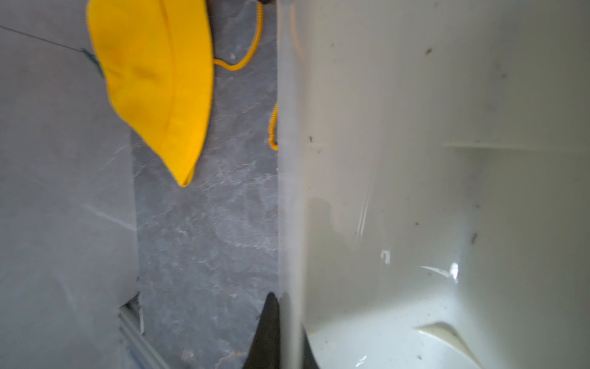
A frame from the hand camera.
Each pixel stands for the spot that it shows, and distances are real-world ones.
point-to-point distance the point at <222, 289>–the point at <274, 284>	8 centimetres
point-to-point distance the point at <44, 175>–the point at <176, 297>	27 centimetres
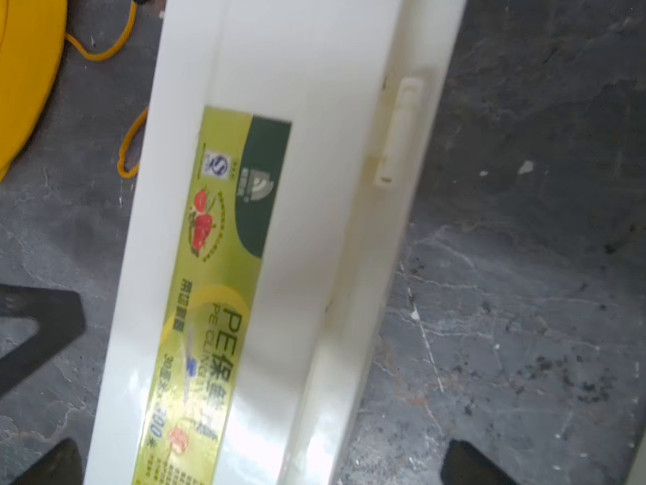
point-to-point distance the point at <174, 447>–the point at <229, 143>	10 centimetres
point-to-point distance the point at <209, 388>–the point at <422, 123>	10 centimetres
